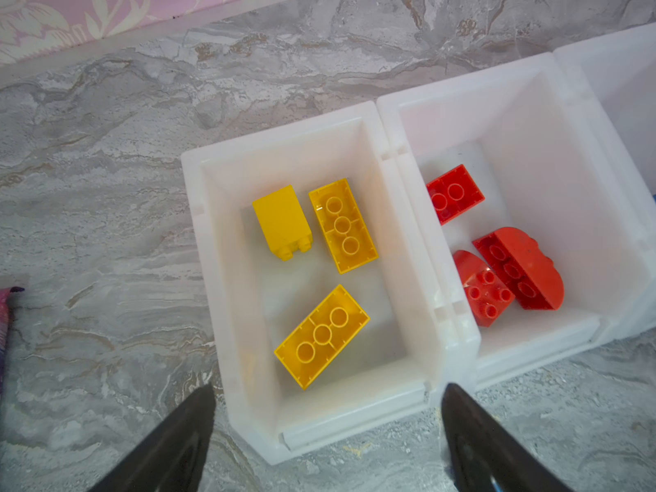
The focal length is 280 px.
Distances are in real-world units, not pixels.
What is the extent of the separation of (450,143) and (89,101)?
0.332 metres

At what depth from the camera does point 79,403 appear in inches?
8.22

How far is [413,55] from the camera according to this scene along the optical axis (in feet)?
0.878

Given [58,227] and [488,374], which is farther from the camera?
[58,227]

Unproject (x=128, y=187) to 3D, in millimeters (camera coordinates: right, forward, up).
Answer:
(-174, 241, 48)

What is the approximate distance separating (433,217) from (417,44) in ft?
0.687

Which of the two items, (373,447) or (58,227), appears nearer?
(373,447)

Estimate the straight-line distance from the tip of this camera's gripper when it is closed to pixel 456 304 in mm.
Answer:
87

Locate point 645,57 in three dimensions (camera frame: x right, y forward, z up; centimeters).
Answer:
(22.9, 19.6, 12.7)

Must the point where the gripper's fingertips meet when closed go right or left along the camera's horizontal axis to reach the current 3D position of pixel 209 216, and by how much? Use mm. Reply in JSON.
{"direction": "left", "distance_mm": 66}

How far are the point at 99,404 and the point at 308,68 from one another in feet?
1.034

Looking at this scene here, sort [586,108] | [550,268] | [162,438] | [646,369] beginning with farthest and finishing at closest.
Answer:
[646,369]
[550,268]
[586,108]
[162,438]

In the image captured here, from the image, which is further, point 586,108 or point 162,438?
point 586,108

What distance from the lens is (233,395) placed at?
0.137 m

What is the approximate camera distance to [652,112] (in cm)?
21.9

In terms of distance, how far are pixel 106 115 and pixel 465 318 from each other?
0.332m

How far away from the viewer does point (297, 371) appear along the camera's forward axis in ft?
0.623

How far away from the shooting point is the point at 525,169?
20.8cm

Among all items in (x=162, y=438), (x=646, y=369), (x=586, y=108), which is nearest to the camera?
(x=162, y=438)

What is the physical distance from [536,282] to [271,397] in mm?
194

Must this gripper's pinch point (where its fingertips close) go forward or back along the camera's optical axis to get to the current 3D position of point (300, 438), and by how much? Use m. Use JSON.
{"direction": "forward", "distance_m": 0.072}

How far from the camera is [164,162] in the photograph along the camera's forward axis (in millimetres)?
246

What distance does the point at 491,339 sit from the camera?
0.193 m

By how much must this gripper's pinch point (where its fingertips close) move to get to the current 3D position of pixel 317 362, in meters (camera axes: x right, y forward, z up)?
(-0.006, 0.098, -0.026)

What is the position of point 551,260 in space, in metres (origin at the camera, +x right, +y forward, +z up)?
(0.161, 0.199, -0.010)

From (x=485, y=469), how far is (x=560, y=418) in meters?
0.202

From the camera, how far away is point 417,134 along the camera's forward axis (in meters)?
0.204
